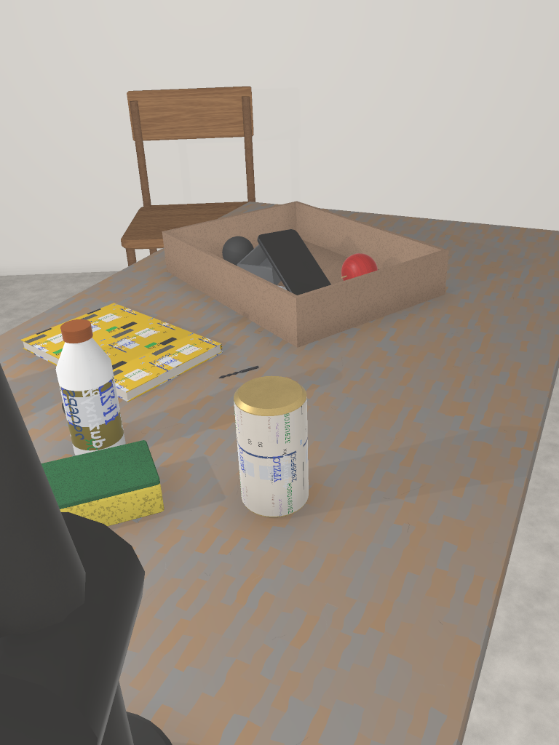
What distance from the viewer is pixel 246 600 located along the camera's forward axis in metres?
0.553

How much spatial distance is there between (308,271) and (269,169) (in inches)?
80.38

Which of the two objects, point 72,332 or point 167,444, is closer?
point 72,332

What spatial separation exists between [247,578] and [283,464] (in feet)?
0.338

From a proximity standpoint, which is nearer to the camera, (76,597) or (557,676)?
(76,597)

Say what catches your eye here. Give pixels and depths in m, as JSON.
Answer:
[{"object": "bottle", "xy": [88, 391], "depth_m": 0.687}, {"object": "book", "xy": [133, 348], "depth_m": 0.934}]

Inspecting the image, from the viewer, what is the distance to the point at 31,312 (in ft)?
9.198

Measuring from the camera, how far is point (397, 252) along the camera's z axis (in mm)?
1148

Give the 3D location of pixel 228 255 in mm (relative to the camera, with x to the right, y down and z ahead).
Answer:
(-91, -208, 1197)

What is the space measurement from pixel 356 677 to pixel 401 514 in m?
0.183

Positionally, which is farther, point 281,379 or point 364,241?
point 364,241

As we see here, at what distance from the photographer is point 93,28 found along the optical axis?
8.868 feet

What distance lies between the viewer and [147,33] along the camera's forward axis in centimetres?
271.4

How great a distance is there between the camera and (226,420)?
79.1cm

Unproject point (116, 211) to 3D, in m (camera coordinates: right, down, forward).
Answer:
(-0.739, -0.733, 3.062)

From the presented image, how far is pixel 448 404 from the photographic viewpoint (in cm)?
80.5

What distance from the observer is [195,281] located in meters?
1.153

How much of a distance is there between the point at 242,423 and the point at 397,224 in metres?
0.960
